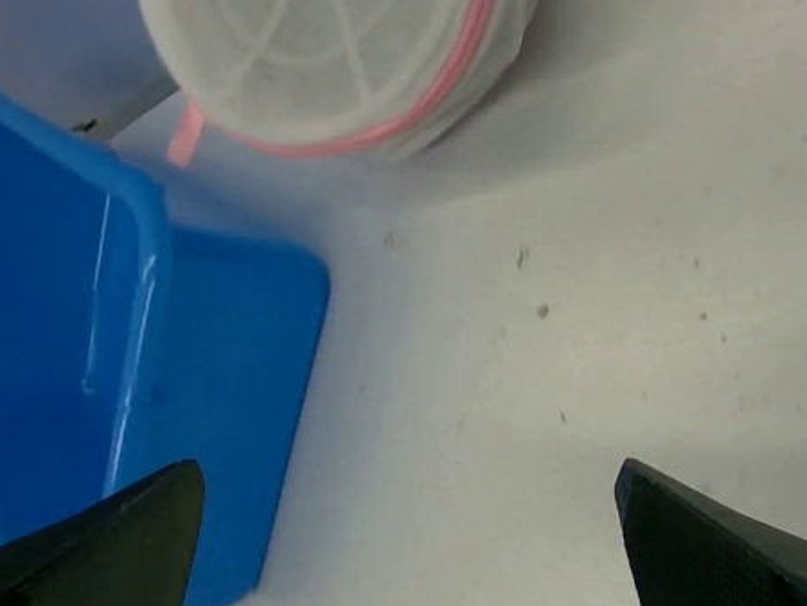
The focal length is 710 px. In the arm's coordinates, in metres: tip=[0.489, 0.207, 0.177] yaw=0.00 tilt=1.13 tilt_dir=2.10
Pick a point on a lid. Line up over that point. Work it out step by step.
Lid: at (308, 38)
Going straight down, the gripper lands at: (725, 431)
Gap right in the picture ≈ -0.108 m
Gap up in the picture ≈ 0.147 m
Picture right, in the arm's axes = (cos(yaw), sin(yaw)) = (cos(0.00), sin(0.00)) = (1.000, 0.000)
Picture up, in the arm's axes = (-sin(yaw), cos(yaw)) = (0.000, 1.000)
Move = gap right × picture right + gap up × picture up = -0.108 × (1.000, 0.000) + 0.147 × (0.000, 1.000) = (-0.108, 0.147) m
New position = tip + move = (0.489, 0.207) + (-0.108, 0.147) = (0.381, 0.354) m
Length of the move = √((-0.108)² + 0.147²) = 0.182 m
Lined up to begin with (within 0.02 m)? 0.182 ≥ 0.02, so no
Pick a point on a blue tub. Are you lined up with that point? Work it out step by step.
Blue tub: at (142, 349)
Going straight down, the gripper lands at: (725, 431)
Gap right in the picture ≈ -0.209 m
Gap up in the picture ≈ 0.034 m
Picture right, in the arm's axes = (cos(yaw), sin(yaw)) = (cos(0.00), sin(0.00)) = (1.000, 0.000)
Picture up, in the arm's axes = (-sin(yaw), cos(yaw)) = (0.000, 1.000)
Move = gap right × picture right + gap up × picture up = -0.209 × (1.000, 0.000) + 0.034 × (0.000, 1.000) = (-0.209, 0.034) m
New position = tip + move = (0.489, 0.207) + (-0.209, 0.034) = (0.280, 0.241) m
Length of the move = √((-0.209)² + 0.034²) = 0.212 m
Lined up (within 0.02 m)? 0.212 ≥ 0.02, so no
